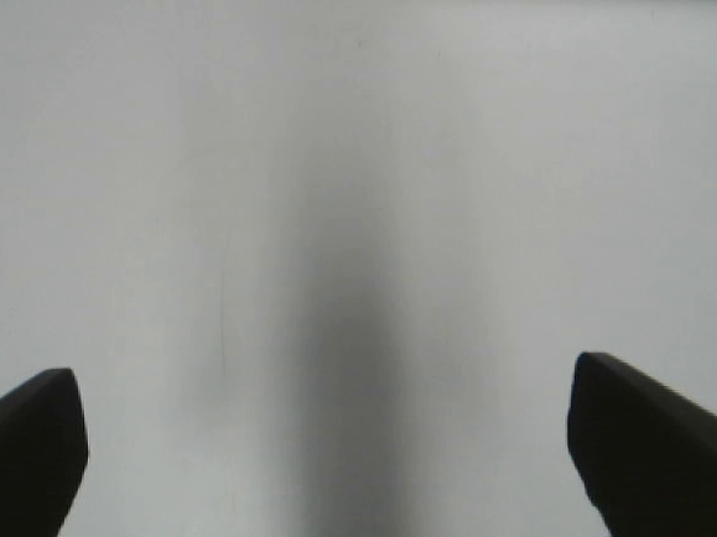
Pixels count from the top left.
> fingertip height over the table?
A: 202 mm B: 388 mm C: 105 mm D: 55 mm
A: 202 mm
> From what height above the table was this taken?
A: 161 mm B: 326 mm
B: 326 mm
